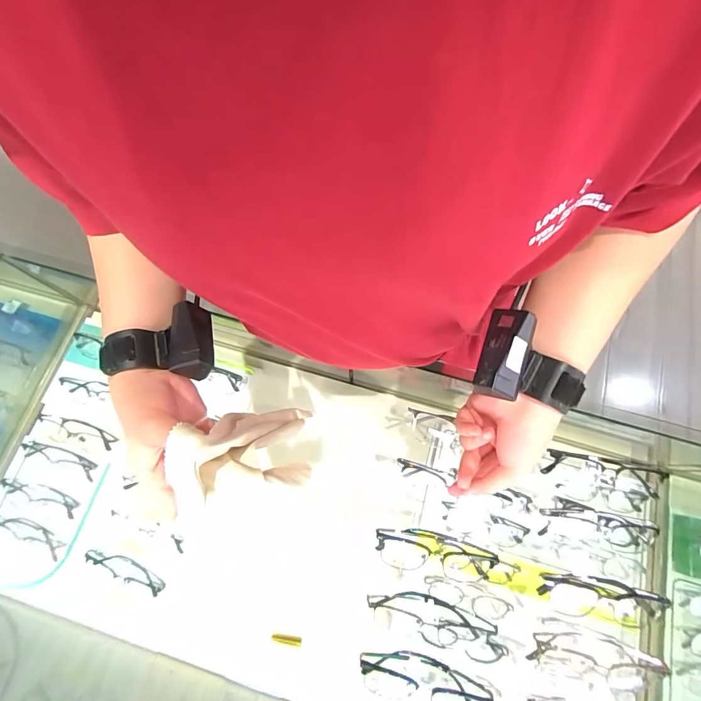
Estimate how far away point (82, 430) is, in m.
0.667
